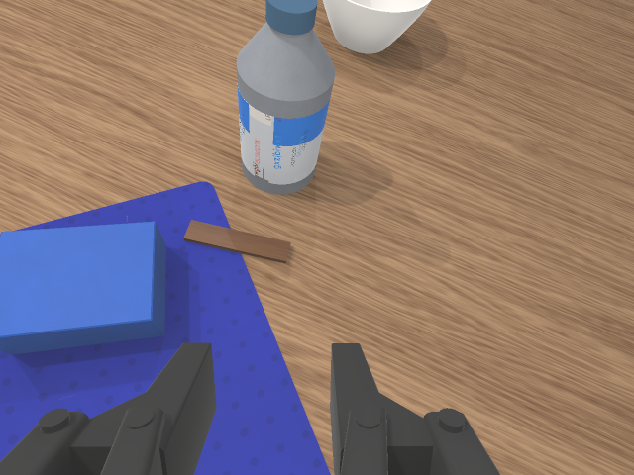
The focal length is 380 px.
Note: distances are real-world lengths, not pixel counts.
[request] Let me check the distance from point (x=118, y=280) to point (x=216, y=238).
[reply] 80 mm
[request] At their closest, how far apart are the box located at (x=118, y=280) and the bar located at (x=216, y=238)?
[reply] 14 mm
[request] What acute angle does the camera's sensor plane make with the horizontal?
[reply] 30 degrees
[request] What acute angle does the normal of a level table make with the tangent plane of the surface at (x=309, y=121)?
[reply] 0 degrees
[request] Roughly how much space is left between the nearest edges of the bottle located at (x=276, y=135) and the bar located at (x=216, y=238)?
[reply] 46 mm
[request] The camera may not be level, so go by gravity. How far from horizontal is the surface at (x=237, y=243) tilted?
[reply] 1 degree
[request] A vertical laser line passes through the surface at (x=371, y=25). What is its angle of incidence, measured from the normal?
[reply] 69 degrees
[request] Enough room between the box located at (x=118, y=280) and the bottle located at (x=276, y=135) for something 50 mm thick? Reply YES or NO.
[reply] YES
